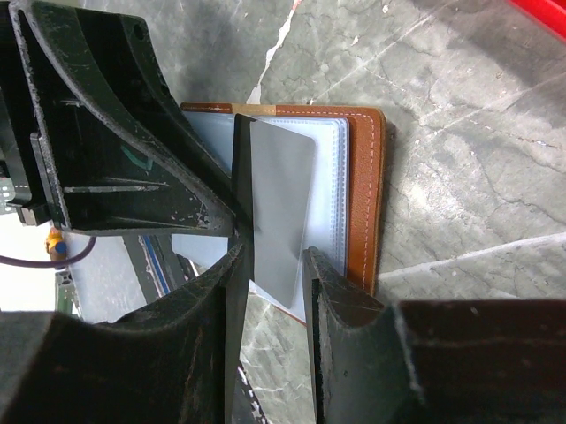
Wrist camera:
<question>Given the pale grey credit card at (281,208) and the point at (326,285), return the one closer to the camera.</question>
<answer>point at (326,285)</answer>
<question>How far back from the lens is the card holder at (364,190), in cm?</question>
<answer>12.9</answer>
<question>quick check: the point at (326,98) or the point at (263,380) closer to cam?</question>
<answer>point at (326,98)</answer>
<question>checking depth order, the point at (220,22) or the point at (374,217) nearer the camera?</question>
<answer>point at (374,217)</answer>
